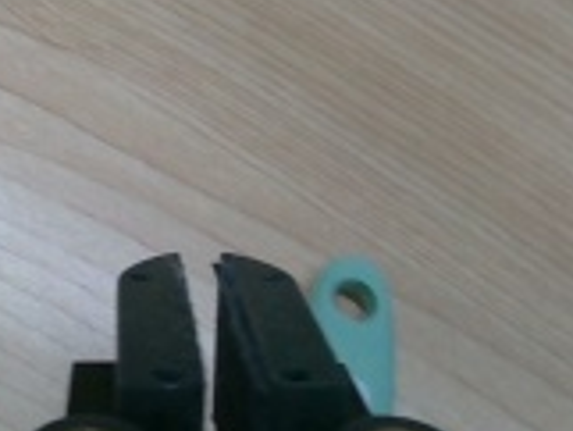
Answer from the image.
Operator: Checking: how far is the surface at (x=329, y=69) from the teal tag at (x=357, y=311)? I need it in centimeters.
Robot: My estimate is 5 centimeters.
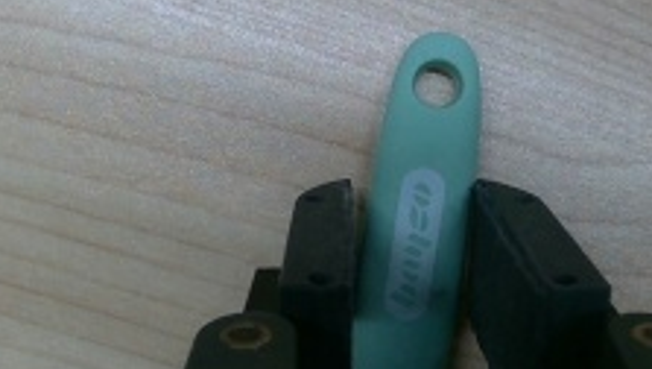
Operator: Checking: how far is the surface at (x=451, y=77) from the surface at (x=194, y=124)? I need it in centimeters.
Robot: My estimate is 5 centimeters.
